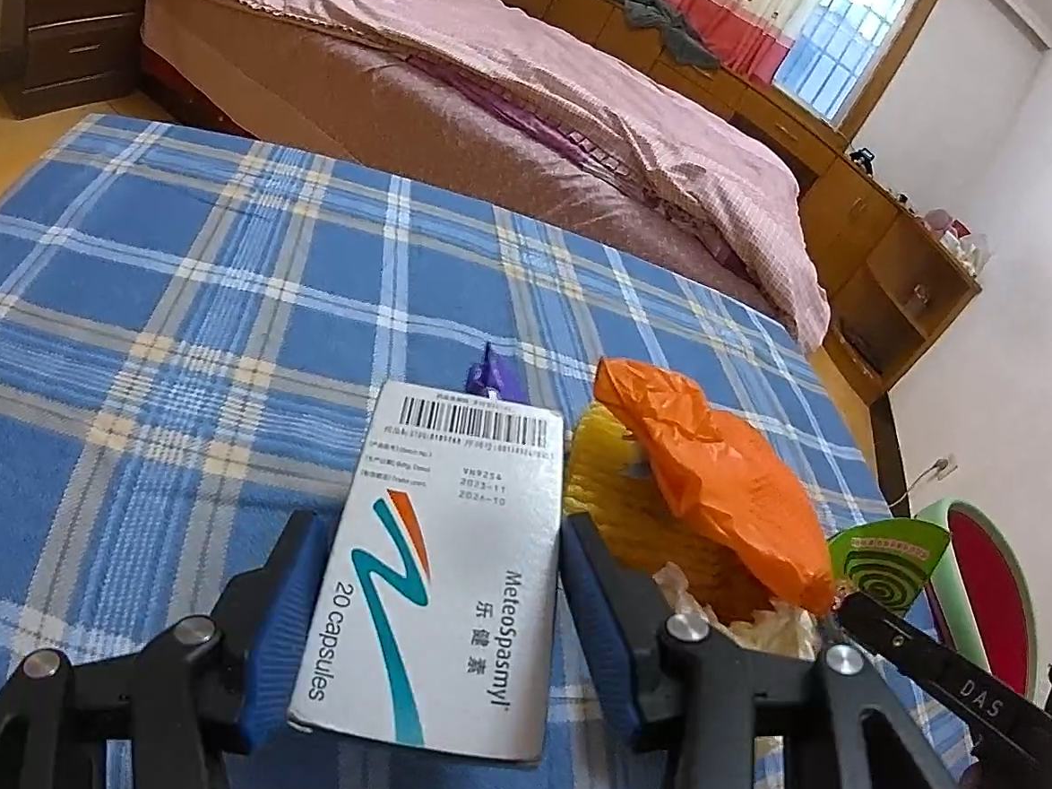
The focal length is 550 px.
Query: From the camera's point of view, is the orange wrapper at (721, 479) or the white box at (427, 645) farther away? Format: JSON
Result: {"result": "orange wrapper"}
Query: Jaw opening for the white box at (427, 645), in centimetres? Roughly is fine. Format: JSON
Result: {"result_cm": 5}
